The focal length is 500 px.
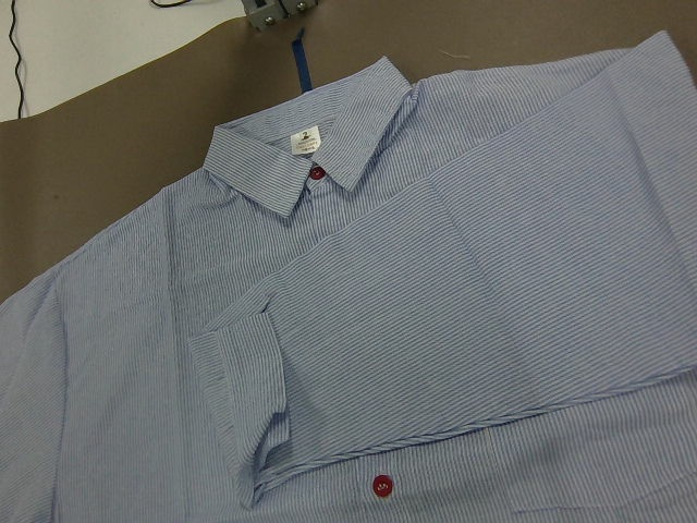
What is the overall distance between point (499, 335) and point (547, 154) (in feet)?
0.444

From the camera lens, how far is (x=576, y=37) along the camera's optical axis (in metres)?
0.387

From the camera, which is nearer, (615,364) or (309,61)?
(615,364)

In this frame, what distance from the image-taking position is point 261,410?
1.134 feet

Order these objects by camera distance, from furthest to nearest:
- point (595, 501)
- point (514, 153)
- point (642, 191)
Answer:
point (514, 153) → point (642, 191) → point (595, 501)

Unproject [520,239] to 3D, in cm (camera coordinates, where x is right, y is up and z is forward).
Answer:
(11.7, 1.4, 34.6)

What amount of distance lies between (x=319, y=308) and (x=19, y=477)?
11.42 inches

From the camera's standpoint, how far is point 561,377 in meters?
0.309

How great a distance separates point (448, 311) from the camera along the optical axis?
346mm

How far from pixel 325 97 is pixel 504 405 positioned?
0.288 meters

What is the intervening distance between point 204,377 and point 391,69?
28.9cm

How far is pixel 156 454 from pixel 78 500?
7.4 centimetres

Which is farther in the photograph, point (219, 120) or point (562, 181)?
point (219, 120)

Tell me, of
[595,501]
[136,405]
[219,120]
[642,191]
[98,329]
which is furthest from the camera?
[219,120]

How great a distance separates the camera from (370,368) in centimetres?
34.8

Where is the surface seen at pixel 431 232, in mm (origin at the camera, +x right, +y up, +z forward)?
(60, 20, 367)

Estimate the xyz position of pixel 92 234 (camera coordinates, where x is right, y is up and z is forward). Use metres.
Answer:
(-0.244, 0.024, 0.476)

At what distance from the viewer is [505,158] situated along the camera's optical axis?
1.207ft

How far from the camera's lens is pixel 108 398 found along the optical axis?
1.345 ft

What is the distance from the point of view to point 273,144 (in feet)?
1.443

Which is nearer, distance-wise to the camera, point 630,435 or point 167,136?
point 630,435

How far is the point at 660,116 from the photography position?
13.21 inches

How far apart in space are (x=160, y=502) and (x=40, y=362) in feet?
0.582
